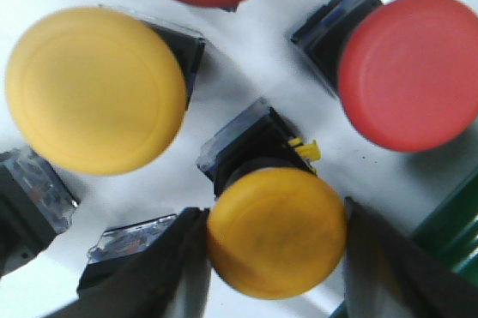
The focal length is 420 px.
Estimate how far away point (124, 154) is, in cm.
9.8
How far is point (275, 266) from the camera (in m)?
0.111
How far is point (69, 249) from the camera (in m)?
0.185
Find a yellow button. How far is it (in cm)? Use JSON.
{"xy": [96, 91], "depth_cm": 9.2}
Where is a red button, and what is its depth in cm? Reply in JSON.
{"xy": [416, 76], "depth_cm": 10.0}
